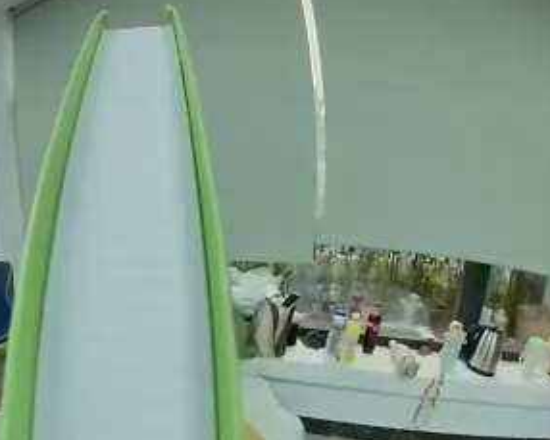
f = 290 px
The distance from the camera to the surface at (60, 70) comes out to 1.45m.
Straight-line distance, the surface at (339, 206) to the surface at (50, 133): 1.60m.
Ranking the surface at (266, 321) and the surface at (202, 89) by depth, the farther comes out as the surface at (202, 89).
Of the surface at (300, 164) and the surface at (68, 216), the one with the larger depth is the surface at (300, 164).
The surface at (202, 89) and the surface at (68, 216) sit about 1.54m from each other.
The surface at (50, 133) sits 1.45m from the camera.
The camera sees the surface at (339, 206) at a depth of 1.43m.
